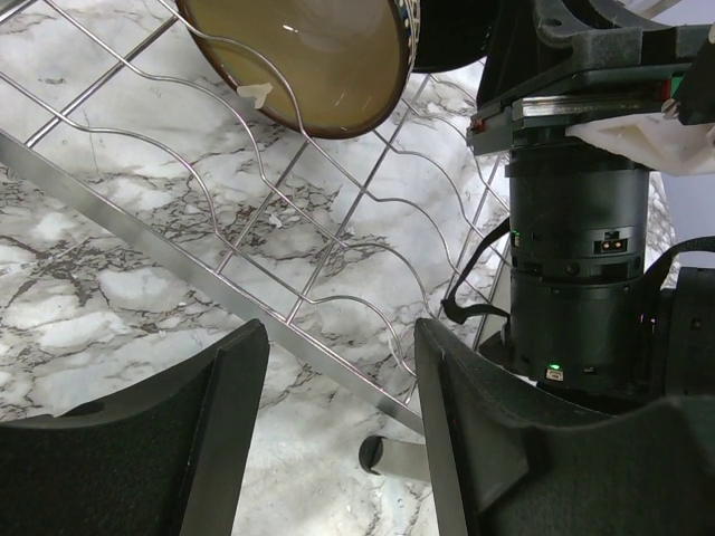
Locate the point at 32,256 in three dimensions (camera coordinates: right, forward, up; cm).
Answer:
(-14.7, 19.3, 0.8)

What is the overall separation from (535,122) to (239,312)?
171 millimetres

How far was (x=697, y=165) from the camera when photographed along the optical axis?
11.1 cm

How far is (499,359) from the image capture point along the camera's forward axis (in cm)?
21.9

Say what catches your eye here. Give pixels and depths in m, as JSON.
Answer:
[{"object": "dark brown bowl", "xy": [302, 56], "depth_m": 0.221}]

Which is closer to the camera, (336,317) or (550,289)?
(550,289)

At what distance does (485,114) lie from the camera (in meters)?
0.21

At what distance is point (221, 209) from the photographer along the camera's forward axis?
9.76 inches

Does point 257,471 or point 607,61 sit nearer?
point 607,61

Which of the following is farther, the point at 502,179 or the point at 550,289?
the point at 502,179

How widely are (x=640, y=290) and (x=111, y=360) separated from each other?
0.24m

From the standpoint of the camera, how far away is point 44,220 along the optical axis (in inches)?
7.78

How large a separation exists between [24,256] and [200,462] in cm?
16.4

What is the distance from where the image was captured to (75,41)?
218 millimetres

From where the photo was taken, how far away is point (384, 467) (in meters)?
0.28

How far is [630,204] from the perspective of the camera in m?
0.17

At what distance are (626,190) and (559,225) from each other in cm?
2.8

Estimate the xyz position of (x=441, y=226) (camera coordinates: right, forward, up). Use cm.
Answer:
(6.4, 35.2, 3.8)
